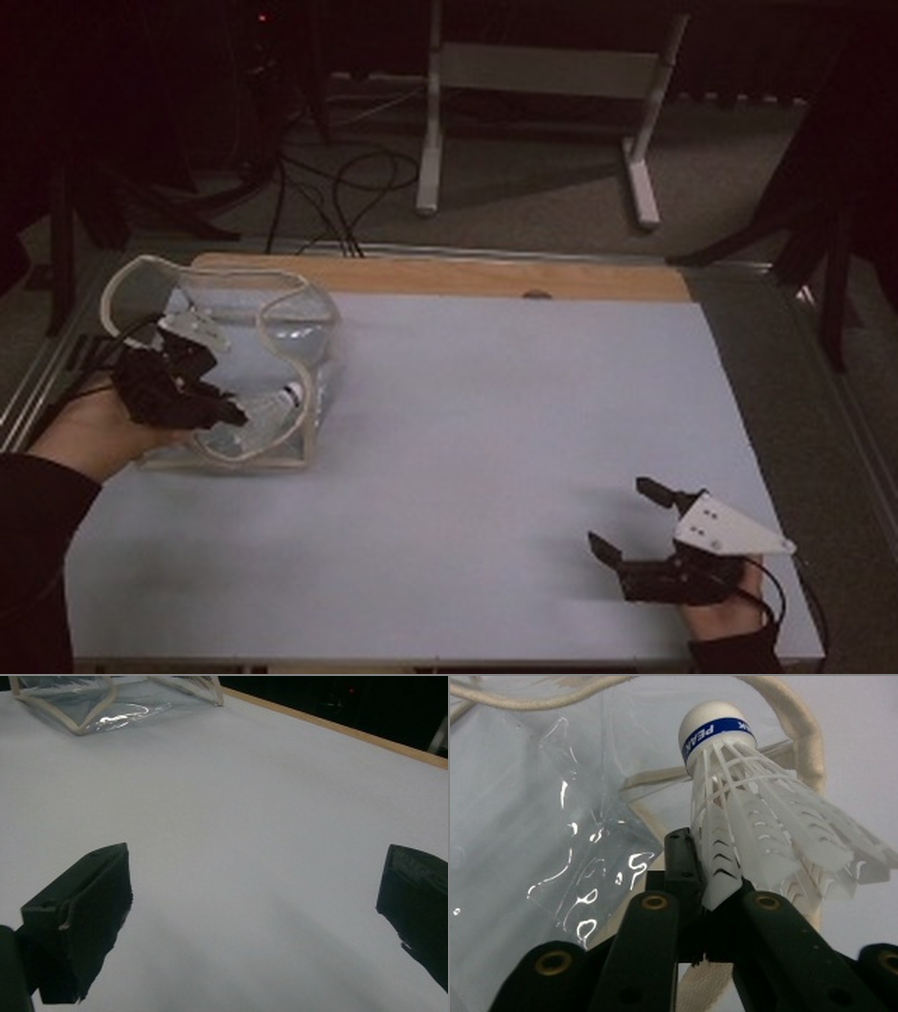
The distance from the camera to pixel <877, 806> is 288 mm.
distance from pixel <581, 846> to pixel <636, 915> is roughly 198 mm
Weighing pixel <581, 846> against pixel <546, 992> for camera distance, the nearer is pixel <546, 992>.
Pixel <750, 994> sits 70 mm from the camera.
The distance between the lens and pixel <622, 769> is 273 mm.
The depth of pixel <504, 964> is 227 mm.
